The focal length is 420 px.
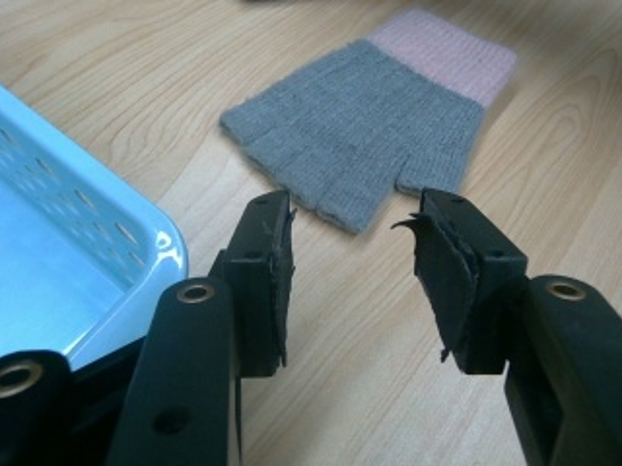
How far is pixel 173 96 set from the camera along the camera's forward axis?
0.731 feet

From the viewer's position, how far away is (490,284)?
0.253ft

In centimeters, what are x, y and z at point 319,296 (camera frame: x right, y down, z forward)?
(0.4, 2.7, 17.8)

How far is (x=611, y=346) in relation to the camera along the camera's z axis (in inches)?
2.34

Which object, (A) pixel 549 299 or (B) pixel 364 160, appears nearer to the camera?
(A) pixel 549 299

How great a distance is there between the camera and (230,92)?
22.8cm

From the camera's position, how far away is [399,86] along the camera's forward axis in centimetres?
23.0

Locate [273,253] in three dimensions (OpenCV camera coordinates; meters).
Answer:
(-0.007, 0.004, 0.083)

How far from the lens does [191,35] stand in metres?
0.246

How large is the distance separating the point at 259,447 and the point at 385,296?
77 millimetres

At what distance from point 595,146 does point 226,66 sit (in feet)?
0.714

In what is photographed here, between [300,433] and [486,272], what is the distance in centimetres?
10.7

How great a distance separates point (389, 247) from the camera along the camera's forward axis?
19.3cm

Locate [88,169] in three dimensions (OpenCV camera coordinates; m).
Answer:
(-0.051, -0.014, 0.098)

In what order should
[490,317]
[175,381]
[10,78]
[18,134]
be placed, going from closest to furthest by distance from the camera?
[175,381] → [490,317] → [18,134] → [10,78]

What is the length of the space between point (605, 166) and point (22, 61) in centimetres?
32.2

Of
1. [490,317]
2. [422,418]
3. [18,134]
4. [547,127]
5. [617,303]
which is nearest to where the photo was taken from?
[490,317]

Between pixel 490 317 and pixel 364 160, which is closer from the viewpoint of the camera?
pixel 490 317

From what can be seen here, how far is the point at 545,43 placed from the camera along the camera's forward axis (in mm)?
281

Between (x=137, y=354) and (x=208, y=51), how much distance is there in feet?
0.697

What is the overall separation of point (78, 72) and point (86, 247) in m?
0.113

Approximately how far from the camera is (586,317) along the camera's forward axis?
0.066 m

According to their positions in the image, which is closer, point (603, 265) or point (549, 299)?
point (549, 299)
